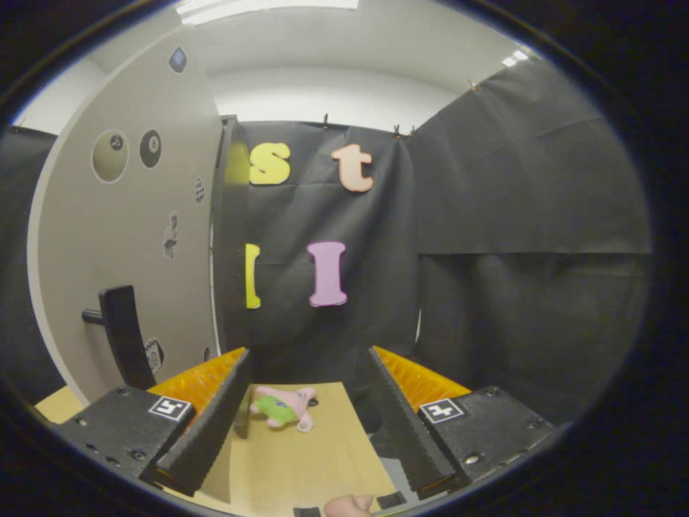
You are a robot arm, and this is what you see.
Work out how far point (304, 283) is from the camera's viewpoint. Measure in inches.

Close to 37.0 inches.

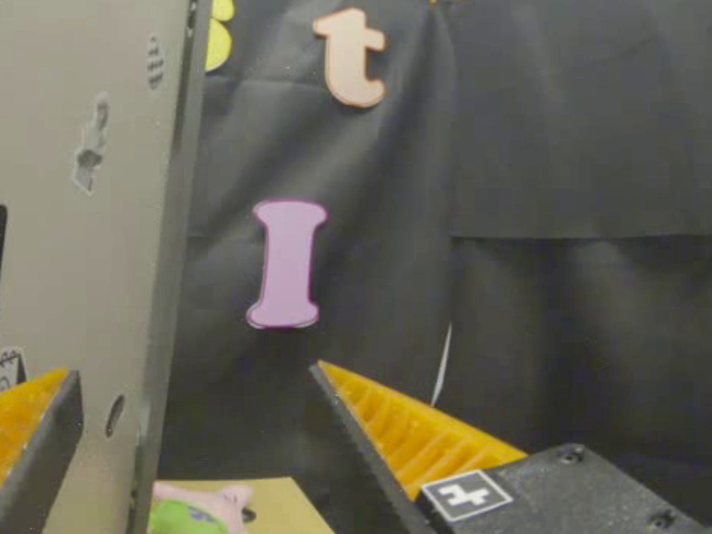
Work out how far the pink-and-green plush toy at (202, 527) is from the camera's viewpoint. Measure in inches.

Close to 22.1 inches.

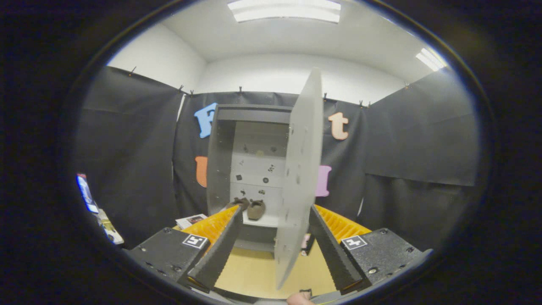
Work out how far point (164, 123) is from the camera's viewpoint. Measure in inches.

Close to 35.2 inches.

